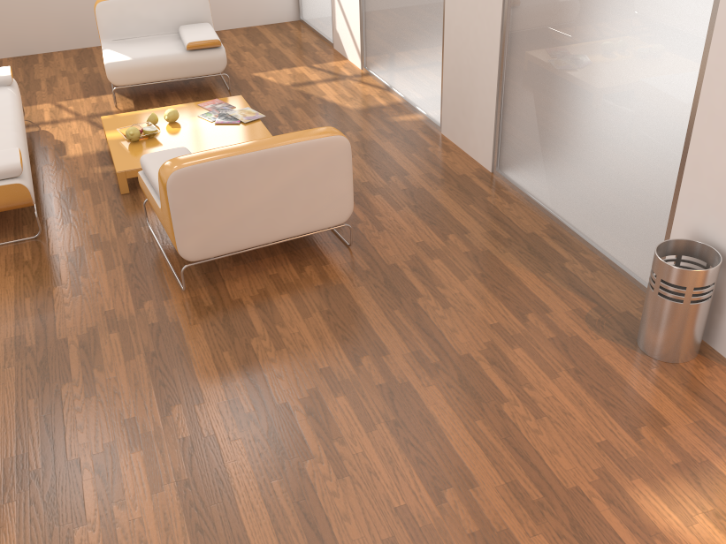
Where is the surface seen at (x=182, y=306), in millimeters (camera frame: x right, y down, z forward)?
(-851, 165, 3687)

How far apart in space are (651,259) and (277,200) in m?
1.76

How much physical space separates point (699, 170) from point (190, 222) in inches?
86.3

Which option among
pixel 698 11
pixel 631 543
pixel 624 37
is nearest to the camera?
pixel 631 543

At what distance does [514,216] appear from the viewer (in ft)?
14.3

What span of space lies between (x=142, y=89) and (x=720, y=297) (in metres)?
4.80

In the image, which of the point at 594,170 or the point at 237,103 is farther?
the point at 237,103

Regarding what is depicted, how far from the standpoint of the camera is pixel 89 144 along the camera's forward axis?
5417 mm

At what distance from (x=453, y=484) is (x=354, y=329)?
0.98 meters

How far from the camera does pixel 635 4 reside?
11.0 feet

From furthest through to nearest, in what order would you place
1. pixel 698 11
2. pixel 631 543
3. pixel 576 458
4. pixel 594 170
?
pixel 594 170 → pixel 698 11 → pixel 576 458 → pixel 631 543

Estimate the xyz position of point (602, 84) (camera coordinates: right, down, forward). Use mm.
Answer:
(1114, -873, 3668)

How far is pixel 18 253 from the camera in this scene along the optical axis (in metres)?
4.15

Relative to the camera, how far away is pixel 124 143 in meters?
5.01

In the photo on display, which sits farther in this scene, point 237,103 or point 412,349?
point 237,103

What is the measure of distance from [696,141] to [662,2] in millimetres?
584

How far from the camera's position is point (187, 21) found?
6.42 meters

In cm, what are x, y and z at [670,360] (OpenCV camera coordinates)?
(126, 37, 323)

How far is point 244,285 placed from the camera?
383 centimetres

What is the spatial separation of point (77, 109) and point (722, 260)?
4.77 metres

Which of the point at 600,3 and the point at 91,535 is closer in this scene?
the point at 91,535

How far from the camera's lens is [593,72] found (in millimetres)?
3712

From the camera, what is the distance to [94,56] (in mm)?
7189
